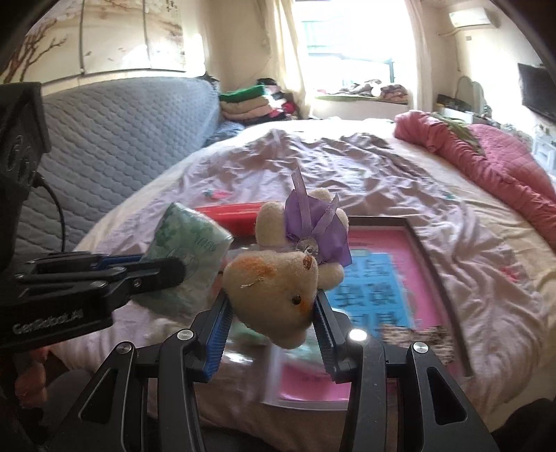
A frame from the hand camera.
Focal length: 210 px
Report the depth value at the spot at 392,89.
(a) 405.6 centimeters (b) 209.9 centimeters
(b) 209.9 centimeters
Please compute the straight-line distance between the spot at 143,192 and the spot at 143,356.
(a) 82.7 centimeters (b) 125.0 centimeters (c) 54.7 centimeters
(a) 82.7 centimeters
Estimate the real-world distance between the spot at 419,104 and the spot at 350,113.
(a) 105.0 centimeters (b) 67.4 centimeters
(a) 105.0 centimeters
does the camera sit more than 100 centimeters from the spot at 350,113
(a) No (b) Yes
(b) Yes
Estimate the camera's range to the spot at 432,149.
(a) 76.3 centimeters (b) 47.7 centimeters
(a) 76.3 centimeters
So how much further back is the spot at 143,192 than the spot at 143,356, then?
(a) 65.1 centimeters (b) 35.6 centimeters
(a) 65.1 centimeters
